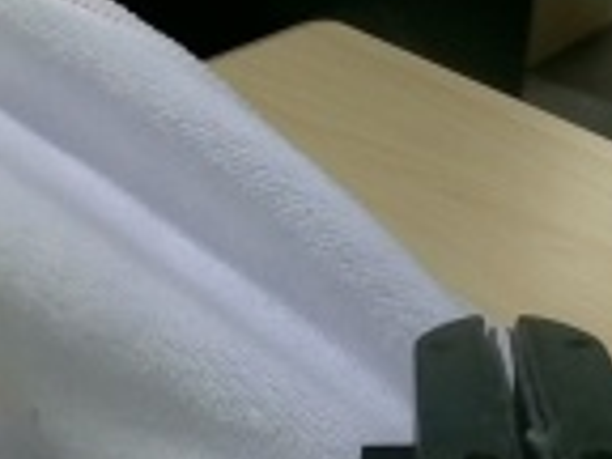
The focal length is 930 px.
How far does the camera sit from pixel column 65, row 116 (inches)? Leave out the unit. 7.3
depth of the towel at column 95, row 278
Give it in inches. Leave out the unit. 6.6
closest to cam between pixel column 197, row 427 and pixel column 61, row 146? pixel column 197, row 427
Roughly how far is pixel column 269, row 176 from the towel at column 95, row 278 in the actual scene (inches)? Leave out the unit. 1.4
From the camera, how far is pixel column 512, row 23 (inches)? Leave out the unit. 56.0
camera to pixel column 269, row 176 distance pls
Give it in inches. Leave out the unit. 6.4
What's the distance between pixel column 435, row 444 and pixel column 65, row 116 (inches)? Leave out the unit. 4.9
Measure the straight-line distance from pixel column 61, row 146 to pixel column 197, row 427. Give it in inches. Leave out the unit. 2.6
